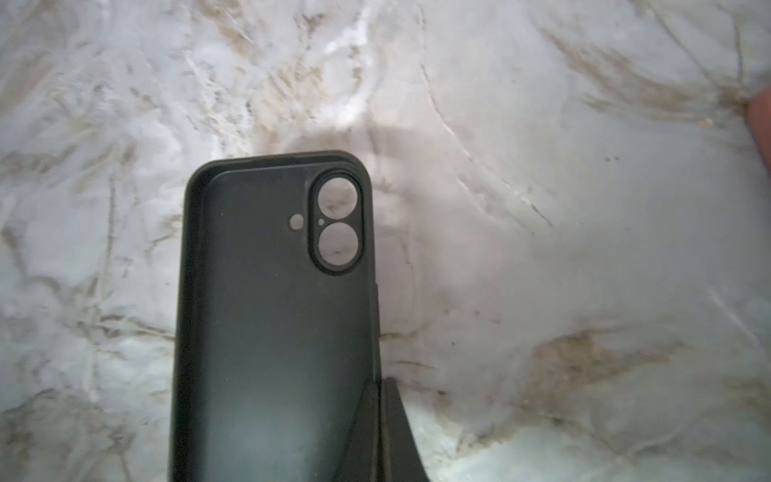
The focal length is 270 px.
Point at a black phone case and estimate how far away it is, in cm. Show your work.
Pixel: (277, 358)
Edge pixels: (178, 316), (377, 316)
Span in pixels = 377 - 178 = 199 px
Actual span ≈ 7.6 cm
Distance from the camera = focal length × actual span / span in pixels = 270 × 7.6 / 199 = 10.3 cm
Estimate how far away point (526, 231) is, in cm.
12.4
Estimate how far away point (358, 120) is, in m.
0.146
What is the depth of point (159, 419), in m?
0.142
